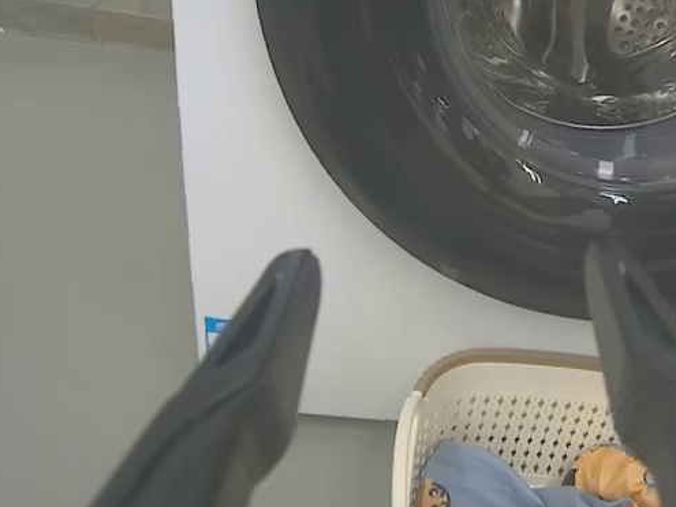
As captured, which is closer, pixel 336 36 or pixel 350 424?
pixel 336 36

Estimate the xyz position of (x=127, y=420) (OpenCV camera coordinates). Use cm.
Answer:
(-17.4, 13.9, 65.1)

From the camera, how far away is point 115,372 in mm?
692

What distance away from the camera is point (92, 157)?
0.949 meters

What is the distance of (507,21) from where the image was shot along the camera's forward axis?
17.64 inches

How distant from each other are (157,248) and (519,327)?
444 millimetres

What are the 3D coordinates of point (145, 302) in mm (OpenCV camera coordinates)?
(-191, 47, 760)

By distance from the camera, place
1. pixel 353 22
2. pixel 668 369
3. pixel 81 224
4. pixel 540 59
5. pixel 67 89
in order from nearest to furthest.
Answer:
1. pixel 668 369
2. pixel 353 22
3. pixel 540 59
4. pixel 81 224
5. pixel 67 89

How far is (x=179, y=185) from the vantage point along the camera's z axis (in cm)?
90.5

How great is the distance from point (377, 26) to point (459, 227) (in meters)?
0.144

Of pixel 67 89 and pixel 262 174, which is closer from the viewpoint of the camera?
pixel 262 174

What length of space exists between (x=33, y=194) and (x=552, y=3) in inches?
26.79

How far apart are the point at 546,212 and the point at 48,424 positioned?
1.513 feet

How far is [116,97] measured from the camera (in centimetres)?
107.0

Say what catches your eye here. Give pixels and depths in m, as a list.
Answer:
- door [336,10]: 0.366 m

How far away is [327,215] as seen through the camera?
495mm

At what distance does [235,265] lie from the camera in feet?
1.753

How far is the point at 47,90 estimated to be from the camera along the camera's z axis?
1.077 m
